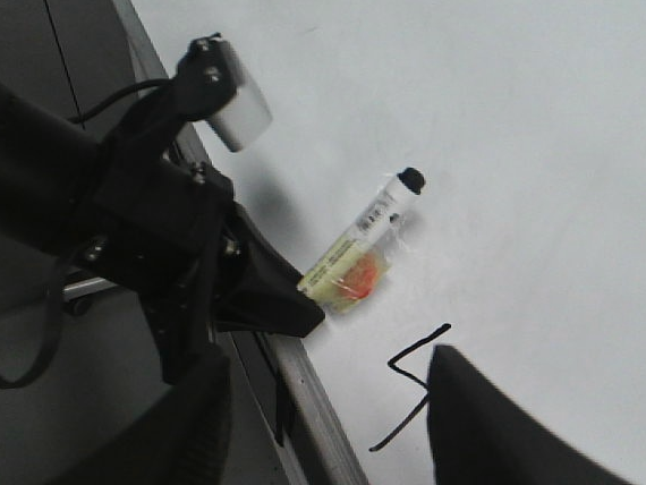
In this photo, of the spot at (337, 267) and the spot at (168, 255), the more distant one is the spot at (337, 267).
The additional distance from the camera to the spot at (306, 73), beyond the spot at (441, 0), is fifty-four millimetres.
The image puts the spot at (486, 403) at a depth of eighty-eight millimetres.
